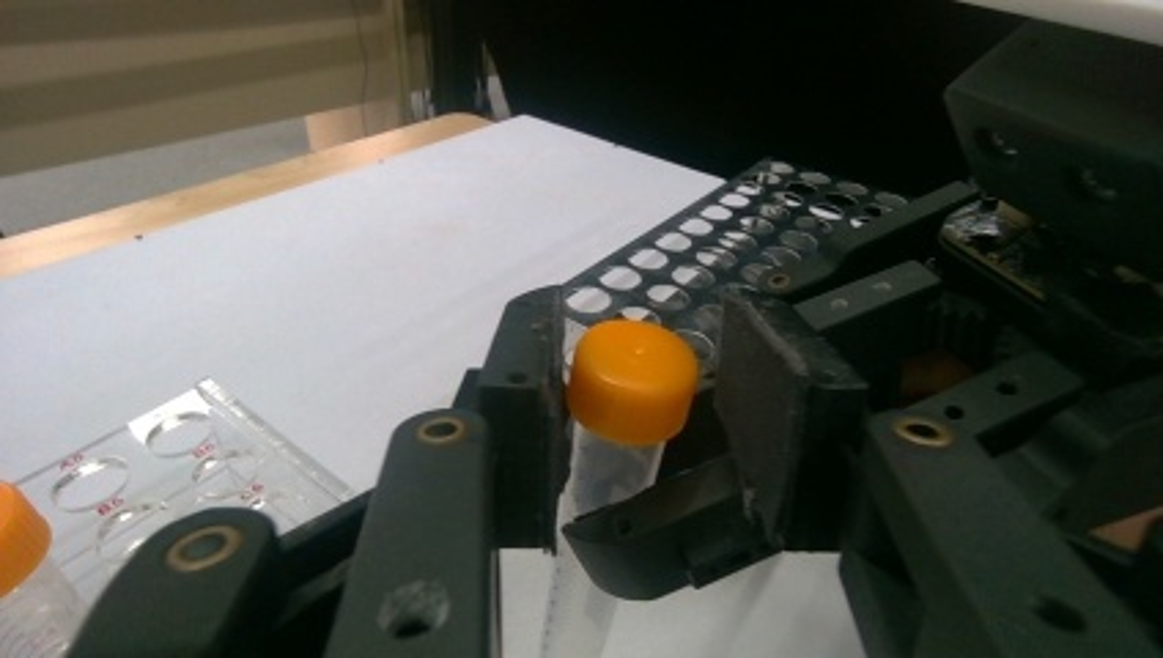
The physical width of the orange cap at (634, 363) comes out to 0.020 m.
